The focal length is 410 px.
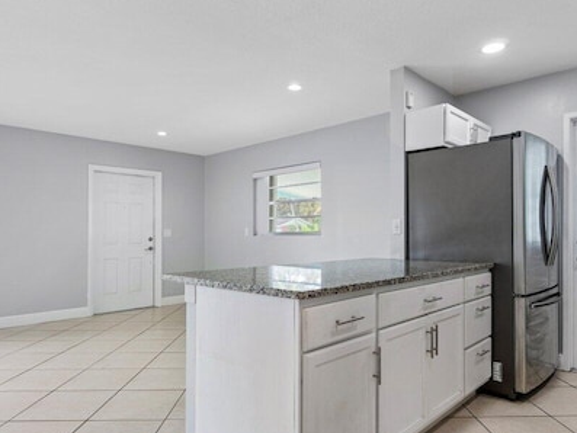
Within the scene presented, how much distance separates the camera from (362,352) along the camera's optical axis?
1.72m

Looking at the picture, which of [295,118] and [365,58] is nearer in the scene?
[365,58]

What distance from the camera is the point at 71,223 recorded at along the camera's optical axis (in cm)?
552

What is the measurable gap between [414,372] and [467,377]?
0.67 metres

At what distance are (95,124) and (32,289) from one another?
2.20m

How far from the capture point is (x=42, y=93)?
12.6 feet

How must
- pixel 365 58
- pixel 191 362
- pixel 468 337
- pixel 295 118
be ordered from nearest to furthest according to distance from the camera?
pixel 191 362
pixel 468 337
pixel 365 58
pixel 295 118

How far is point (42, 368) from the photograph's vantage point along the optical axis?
3.52m

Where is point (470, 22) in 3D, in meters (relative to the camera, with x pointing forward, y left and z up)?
(2.48, -1.14, 1.21)

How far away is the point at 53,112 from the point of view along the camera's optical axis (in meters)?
4.46

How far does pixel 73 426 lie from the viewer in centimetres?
247

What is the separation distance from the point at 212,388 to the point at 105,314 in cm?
457

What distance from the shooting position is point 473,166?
2.82 meters

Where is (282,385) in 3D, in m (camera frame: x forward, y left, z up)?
(1.53, 0.02, -0.62)

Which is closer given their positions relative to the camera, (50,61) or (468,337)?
(468,337)

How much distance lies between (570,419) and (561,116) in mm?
2234

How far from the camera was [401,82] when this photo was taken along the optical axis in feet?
10.5

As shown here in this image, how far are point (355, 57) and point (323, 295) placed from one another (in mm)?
2129

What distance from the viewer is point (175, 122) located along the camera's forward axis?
16.0ft

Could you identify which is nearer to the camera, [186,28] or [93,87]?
[186,28]

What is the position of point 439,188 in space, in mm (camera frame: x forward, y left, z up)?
(2985, -1125, 213)

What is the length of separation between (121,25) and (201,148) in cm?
387

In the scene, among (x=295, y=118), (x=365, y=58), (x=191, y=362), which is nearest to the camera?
(x=191, y=362)
